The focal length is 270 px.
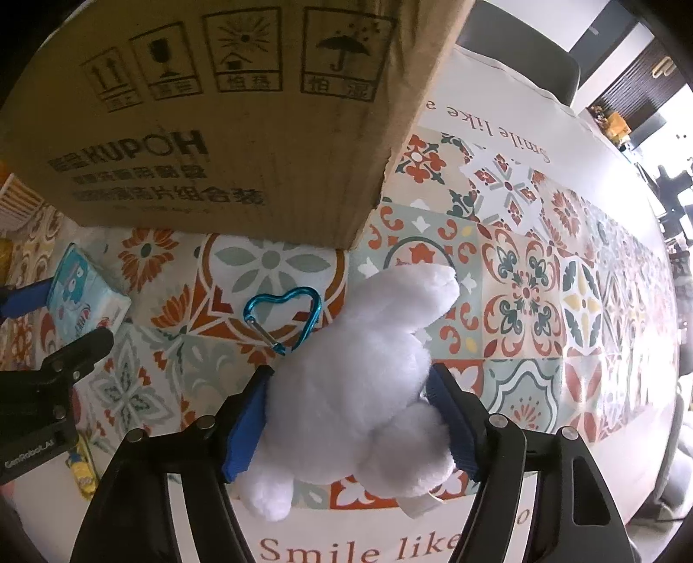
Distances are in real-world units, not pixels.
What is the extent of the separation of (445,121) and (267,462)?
286 millimetres

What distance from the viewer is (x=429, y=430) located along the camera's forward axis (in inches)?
3.28

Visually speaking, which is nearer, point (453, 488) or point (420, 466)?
point (420, 466)

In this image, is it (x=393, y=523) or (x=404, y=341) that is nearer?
(x=404, y=341)

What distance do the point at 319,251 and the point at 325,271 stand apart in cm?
1.3

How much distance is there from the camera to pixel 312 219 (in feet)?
0.384

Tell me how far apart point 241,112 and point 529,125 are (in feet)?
1.178

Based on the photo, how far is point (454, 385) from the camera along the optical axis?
92 millimetres

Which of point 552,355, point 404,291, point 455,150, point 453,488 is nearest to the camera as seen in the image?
point 404,291

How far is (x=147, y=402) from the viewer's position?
0.395 ft

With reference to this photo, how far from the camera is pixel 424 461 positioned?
7.9cm

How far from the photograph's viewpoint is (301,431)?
0.087 meters

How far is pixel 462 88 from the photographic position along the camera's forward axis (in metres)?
0.222

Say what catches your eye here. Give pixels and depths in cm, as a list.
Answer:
- white fluffy plush toy (364,390): 9.0 cm

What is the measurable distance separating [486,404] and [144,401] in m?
0.220

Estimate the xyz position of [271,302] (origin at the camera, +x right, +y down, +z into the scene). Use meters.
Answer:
(-0.044, 0.002, 0.145)

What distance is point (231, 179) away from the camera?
0.086 m

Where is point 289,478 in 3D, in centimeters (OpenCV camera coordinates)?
(-2.7, 8.1, 9.8)
